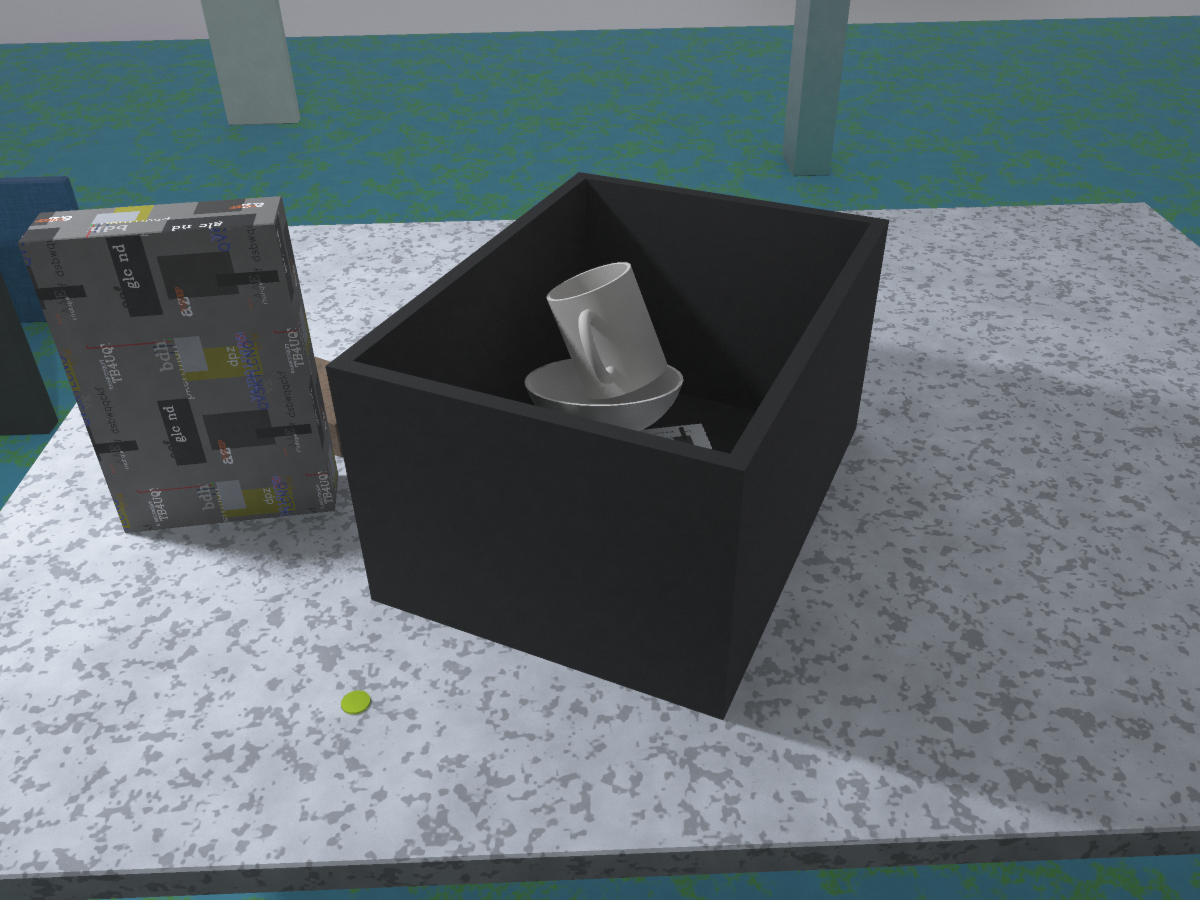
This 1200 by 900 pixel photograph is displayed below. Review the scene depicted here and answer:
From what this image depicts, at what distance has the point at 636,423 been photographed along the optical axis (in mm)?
842

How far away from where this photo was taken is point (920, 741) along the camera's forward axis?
0.706 metres

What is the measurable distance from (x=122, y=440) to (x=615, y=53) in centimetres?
415.7

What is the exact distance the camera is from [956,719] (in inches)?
28.40

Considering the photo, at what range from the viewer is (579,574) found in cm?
70.5

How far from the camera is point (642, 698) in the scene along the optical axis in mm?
741

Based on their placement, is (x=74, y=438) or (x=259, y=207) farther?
(x=74, y=438)

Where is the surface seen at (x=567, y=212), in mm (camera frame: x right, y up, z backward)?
(-31, 223, -962)

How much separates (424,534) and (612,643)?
0.159 metres

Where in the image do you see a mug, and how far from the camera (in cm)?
(607, 331), 84.6 cm

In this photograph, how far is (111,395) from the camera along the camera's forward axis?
82.2 cm

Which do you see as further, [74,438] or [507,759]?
[74,438]

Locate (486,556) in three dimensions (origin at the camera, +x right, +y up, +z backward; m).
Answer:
(-0.082, -0.077, -0.737)

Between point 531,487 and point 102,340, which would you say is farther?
point 102,340

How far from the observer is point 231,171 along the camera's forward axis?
135.16 inches

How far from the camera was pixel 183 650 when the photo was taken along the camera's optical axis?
786mm

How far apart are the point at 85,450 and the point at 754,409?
66.5 centimetres

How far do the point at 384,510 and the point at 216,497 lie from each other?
22.2cm
